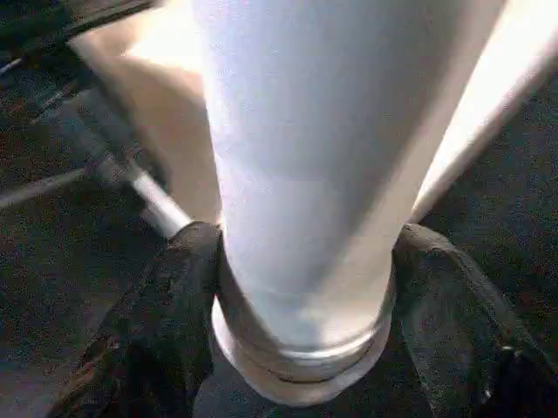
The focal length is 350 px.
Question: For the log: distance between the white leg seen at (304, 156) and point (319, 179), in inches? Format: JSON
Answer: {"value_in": 0.2}

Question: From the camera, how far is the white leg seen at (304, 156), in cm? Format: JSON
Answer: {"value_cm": 5.7}

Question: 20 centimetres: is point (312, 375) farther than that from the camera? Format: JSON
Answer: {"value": false}

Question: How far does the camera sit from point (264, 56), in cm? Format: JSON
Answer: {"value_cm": 4.9}

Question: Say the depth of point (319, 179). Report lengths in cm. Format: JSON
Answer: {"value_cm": 6.0}

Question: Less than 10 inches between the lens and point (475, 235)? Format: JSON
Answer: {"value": true}

